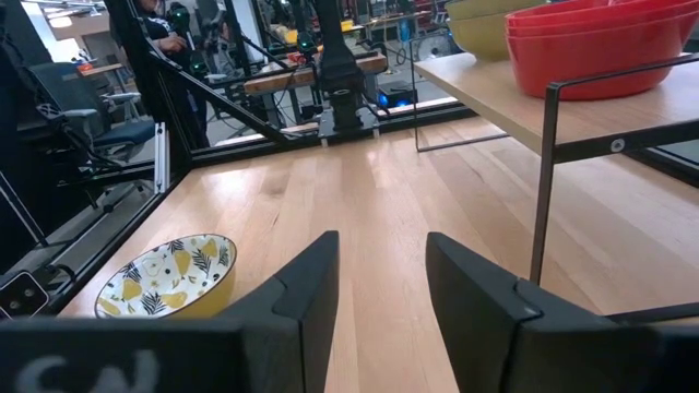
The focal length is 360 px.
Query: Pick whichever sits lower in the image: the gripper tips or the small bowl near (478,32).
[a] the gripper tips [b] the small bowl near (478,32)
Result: a
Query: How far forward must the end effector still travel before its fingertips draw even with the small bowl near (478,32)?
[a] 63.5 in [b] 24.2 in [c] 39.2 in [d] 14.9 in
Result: d
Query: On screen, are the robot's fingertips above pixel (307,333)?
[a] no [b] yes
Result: b
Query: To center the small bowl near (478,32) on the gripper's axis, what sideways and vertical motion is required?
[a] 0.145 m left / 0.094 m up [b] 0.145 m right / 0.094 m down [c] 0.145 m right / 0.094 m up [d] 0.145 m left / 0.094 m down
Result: c
